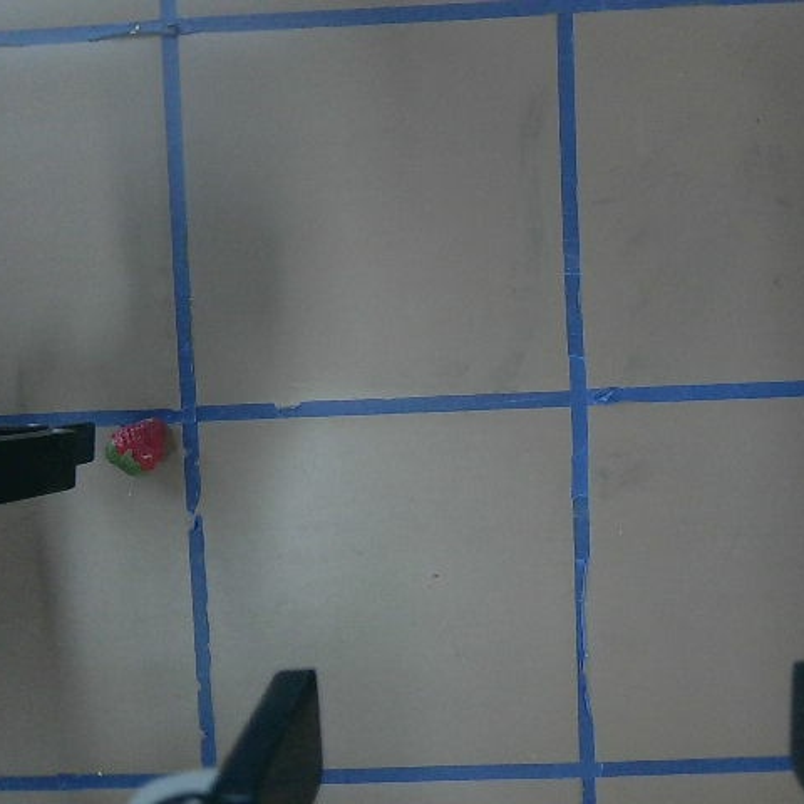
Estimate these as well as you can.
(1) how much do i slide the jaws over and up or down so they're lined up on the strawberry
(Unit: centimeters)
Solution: left: 22.4 and up: 0.3
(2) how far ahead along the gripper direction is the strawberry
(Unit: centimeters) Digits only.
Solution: 30.0
